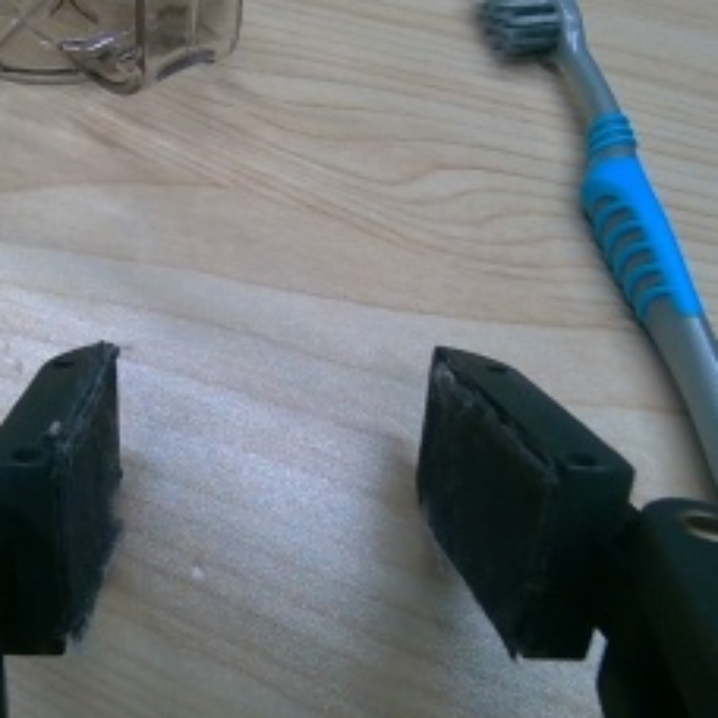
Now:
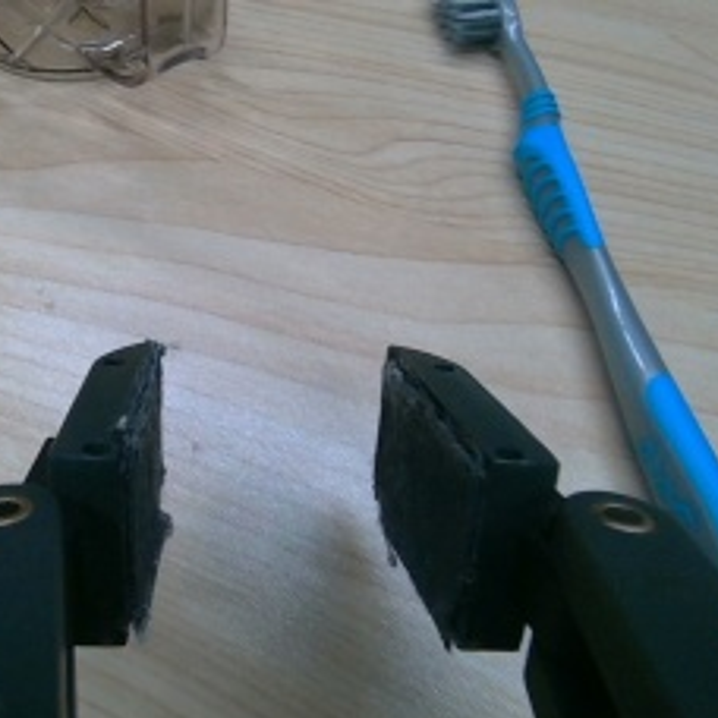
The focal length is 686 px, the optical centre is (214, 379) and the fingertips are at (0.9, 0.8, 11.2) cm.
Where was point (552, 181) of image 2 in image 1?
[634, 228]
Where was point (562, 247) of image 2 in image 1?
[645, 310]
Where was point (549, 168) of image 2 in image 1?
[630, 212]
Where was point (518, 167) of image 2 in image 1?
[585, 206]
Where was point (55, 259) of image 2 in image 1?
[24, 308]
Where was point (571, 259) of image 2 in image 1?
[658, 327]
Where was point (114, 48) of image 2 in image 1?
[103, 47]
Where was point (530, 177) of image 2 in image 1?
[603, 221]
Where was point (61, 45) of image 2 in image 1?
[39, 41]
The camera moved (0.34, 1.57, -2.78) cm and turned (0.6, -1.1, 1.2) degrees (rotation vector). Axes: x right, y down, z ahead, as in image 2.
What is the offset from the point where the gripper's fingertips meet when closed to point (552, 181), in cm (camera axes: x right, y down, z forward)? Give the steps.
Same point in image 1: (634, 228)
Lens distortion: small
Without the rotation = (634, 228) rotated by (-0.6, 1.1, -1.2) degrees = (648, 225)
Disparity in x = 648 - 552 = 96 px
Pixels from centre = 648 - 214 = 434 px
Depth = (focal length × move right - pixels from centre × move ahead) / disparity = (686 × 0.34 - 434 × (-2.78)) / 96 = (233.24 - (-1206.52)) / 96 = 1439.76 / 96 = 15.0 cm
Right of the camera = (x - centre x) × depth / focal length = (552 - 214) × 15.0 / 686 = 7.4 cm
Down from the camera = (y - centre y) × depth / focal length = (181 - 379) × 15.0 / 686 = -4.3 cm
From the fingertips = (right, down, depth) - fingertips = (7.4, -4.3, 15.0) - (0.9, 0.8, 11.2) = (6.5, -5.1, 3.8) cm
Is that point where the fingertips would close? no
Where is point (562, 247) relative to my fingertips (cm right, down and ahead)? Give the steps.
Same point in image 1: (645, 310)
Lens distortion: small
Without the rotation = (645, 310) rotated by (-0.6, 1.1, -1.2) degrees = (662, 307)
Disparity in x = 662 - 562 = 100 px
Pixels from centre = 662 - 214 = 448 px
Depth = (focal length × move right - pixels from centre × move ahead) / disparity = (686 × 0.34 - 448 × (-2.78)) / 100 = (233.24 - (-1245.44)) / 100 = 1478.68 / 100 = 14.8 cm
Right of the camera = (x - centre x) × depth / focal length = (562 - 214) × 14.8 / 686 = 7.5 cm
Down from the camera = (y - centre y) × depth / focal length = (247 - 379) × 14.8 / 686 = -2.8 cm
From the fingertips = (right, down, depth) - fingertips = (7.5, -2.8, 14.8) - (0.9, 0.8, 11.2) = (6.6, -3.6, 3.6) cm
Is that point where the fingertips would close? no
